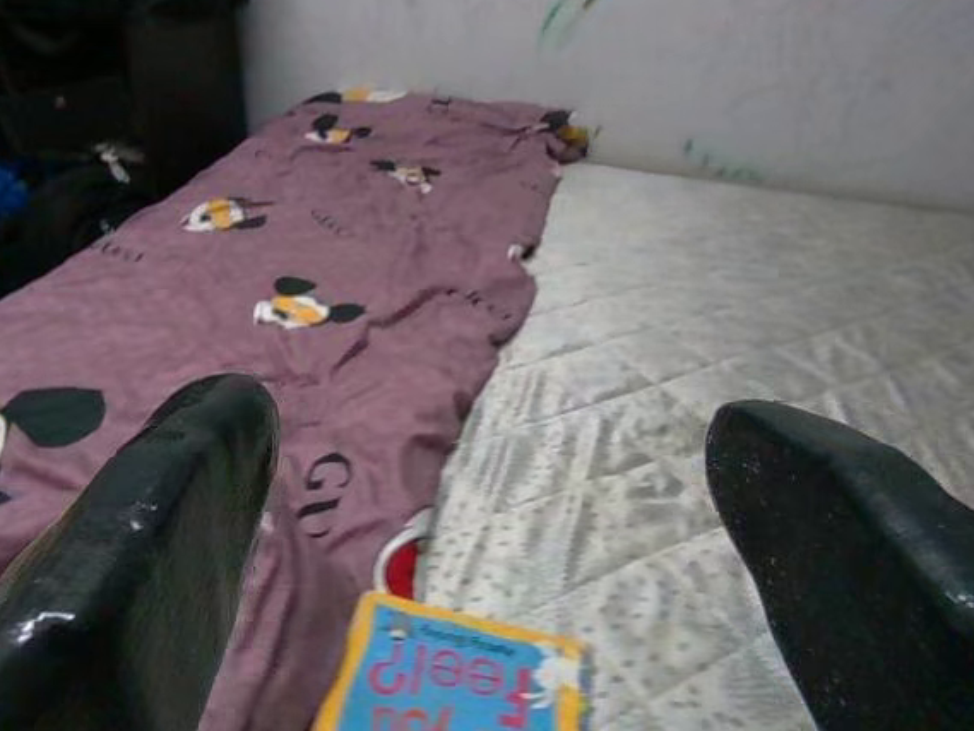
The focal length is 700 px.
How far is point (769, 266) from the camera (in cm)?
103.1
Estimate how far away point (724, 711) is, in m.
0.455
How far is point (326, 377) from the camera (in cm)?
71.3
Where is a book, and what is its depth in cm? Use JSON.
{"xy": [449, 706], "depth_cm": 43.7}
